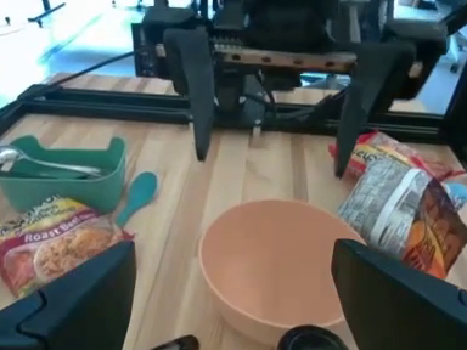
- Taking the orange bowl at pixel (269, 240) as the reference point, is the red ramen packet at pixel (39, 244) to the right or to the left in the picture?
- left
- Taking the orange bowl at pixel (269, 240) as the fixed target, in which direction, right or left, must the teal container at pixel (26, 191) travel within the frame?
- right
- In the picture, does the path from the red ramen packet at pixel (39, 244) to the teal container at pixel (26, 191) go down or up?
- up
